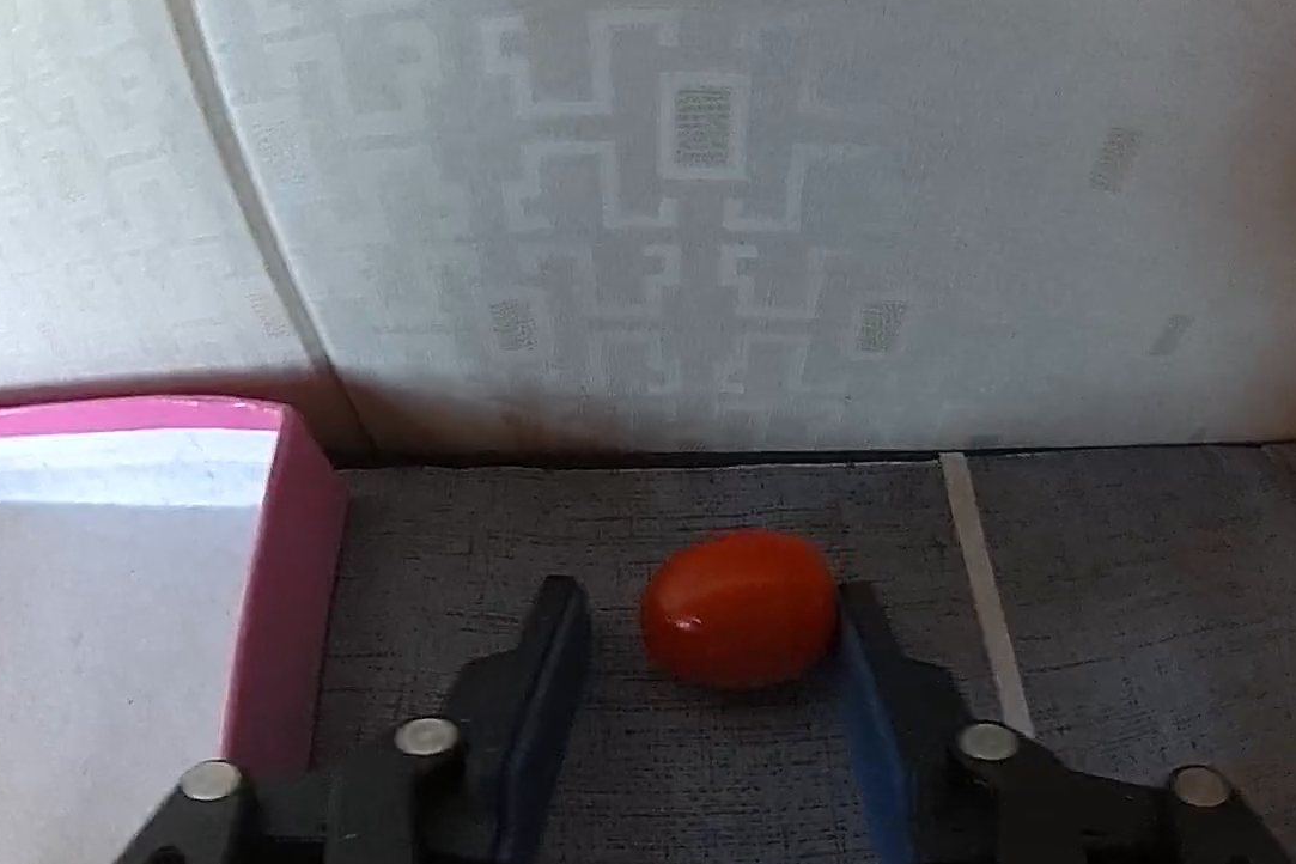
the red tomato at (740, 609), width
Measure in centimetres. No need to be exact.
3 cm
